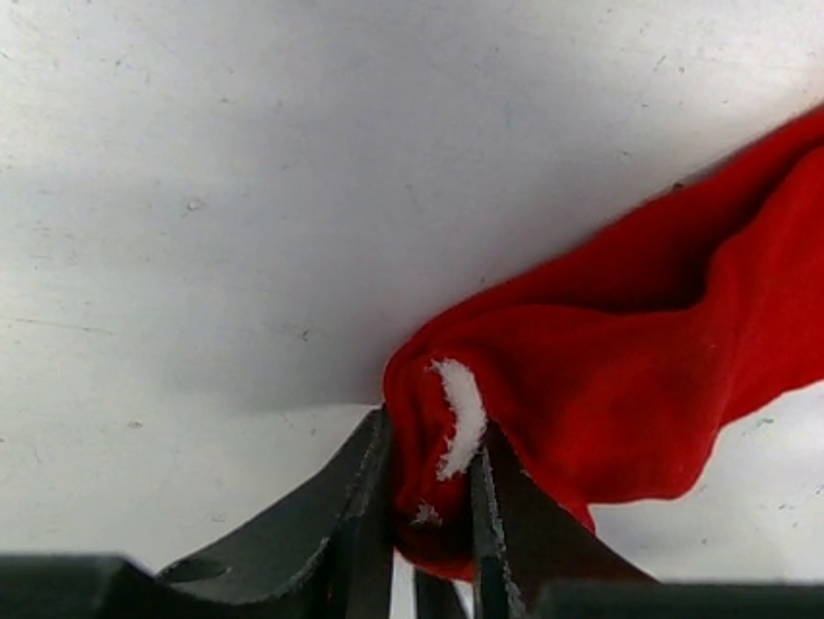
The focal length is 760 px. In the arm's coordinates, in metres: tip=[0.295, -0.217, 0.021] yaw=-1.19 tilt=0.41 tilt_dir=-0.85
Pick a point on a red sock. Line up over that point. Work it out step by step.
Red sock: pixel (745, 315)
Where the gripper would land: (438, 430)
Gap right in the image ≈ 0.066 m
Gap up in the image ≈ 0.014 m
Image right, in the arm's axes = (cos(yaw), sin(yaw)) = (cos(-1.19), sin(-1.19)) = (0.372, -0.928)
Image up, in the arm's axes = (-sin(yaw), cos(yaw)) = (0.928, 0.372)
Move = gap right × image right + gap up × image up = 0.066 × (0.372, -0.928) + 0.014 × (0.928, 0.372) = (0.038, -0.056) m
Goal = tip + move = (0.295, -0.217) + (0.038, -0.056) = (0.333, -0.273) m
Length of the move = √(0.038² + (-0.056)²) = 0.068 m
Lined up already (within 0.02 m)? 0.068 ≥ 0.02, so no
